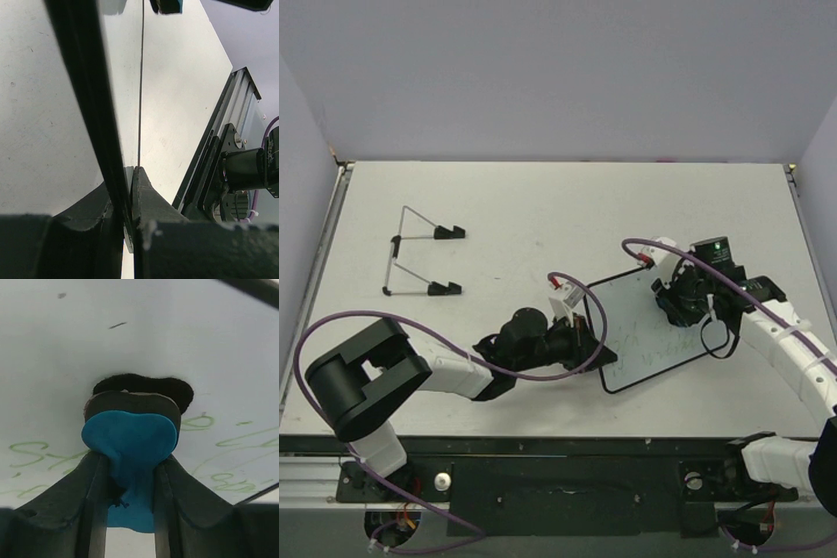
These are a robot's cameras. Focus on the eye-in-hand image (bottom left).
**Tell me the distance between pixel [170, 418] and the blue eraser at pixel [129, 444]. In m, please. Digits only.**
0.018

**how far away is pixel [66, 297] from the camera in this shot
In m, please. Digits only.**
0.092

**Depth-wise, pixel [170, 418] or pixel [44, 496]: which comes first?**
pixel [44, 496]

**What's the distance to the blue eraser at pixel [129, 444] from the camera position? In m, please. Digits only.**
0.120

**What's the depth to pixel [200, 412]? In m, please. Digits only.**
0.131

